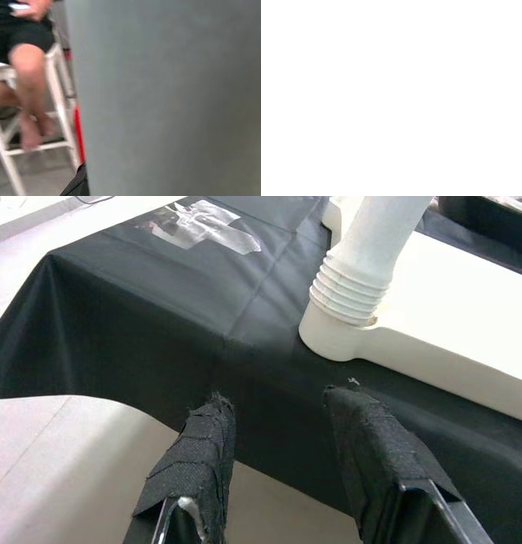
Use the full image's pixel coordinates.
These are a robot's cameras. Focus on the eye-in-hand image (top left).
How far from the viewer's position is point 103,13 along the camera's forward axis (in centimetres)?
5.4

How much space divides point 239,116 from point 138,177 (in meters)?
0.024

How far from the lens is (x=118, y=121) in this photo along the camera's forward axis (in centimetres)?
5.7

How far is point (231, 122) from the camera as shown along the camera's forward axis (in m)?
0.052

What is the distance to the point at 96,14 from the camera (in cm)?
5.5

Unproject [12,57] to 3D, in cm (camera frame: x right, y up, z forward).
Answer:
(-42.6, 14.5, 104.3)

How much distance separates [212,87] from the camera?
0.167ft

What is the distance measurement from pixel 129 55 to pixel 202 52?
0.014m

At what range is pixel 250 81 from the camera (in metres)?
0.050

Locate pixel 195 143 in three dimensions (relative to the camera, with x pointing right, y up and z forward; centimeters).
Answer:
(1.3, -0.9, 5.3)

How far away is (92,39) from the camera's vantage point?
5.7cm

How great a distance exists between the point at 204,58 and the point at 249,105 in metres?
0.012

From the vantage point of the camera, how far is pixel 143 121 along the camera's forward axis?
55 mm
